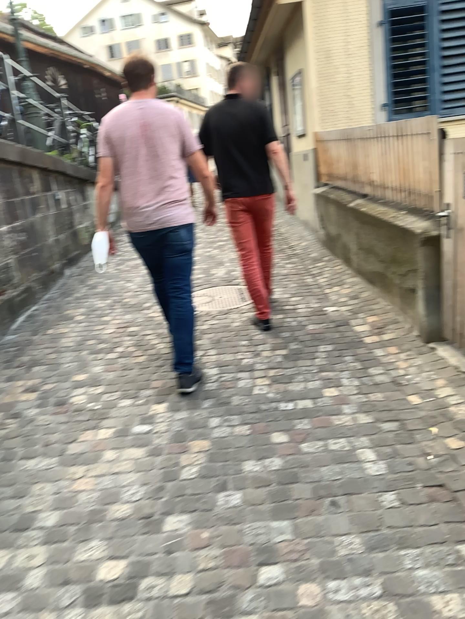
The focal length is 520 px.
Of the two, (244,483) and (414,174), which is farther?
(414,174)

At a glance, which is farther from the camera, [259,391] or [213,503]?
[259,391]

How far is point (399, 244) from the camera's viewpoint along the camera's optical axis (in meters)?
3.47

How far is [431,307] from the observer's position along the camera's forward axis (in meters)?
3.17

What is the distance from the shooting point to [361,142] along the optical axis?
4.14 m

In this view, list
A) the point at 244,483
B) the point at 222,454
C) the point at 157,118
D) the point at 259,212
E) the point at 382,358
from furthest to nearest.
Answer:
the point at 259,212
the point at 382,358
the point at 157,118
the point at 222,454
the point at 244,483

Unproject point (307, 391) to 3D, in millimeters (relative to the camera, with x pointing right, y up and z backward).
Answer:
(411, -467, -2871)

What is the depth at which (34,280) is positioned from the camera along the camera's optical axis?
486 cm

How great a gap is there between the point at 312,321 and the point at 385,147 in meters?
1.34

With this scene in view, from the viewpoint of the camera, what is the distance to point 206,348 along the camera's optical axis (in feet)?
11.6

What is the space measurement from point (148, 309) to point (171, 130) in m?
1.98

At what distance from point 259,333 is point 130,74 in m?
1.86

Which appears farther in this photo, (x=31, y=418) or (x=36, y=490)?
(x=31, y=418)

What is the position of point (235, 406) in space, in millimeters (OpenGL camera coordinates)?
(8, -531, -2787)

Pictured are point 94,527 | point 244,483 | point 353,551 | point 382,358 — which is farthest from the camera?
point 382,358

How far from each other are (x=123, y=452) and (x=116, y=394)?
2.05 feet

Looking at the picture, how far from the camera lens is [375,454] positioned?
2.27 metres

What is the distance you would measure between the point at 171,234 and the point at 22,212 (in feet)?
8.30

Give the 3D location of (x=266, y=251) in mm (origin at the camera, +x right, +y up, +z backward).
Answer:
(243, 415, -3820)

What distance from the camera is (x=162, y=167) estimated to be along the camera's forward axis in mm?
2781

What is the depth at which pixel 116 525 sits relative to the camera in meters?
2.01

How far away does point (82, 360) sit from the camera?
3561mm

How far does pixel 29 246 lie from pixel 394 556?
4.21 m
